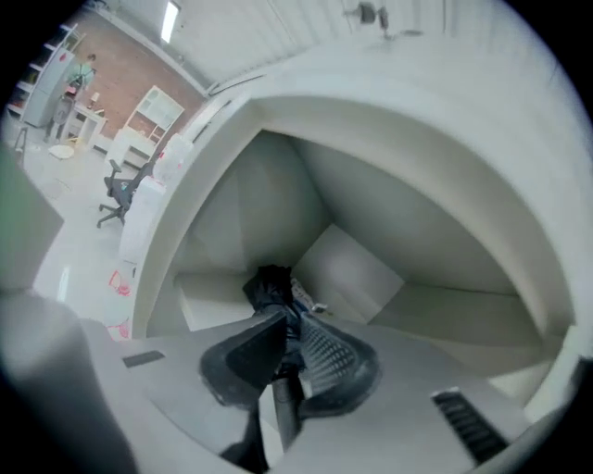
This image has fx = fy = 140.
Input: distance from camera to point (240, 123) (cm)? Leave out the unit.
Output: 8.4
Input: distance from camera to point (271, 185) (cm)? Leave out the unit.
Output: 19.5
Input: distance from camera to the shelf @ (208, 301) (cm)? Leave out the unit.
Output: 17.4
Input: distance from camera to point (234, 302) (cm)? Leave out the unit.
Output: 21.1
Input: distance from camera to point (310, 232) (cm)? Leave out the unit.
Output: 37.0
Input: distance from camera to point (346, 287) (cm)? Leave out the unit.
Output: 38.9
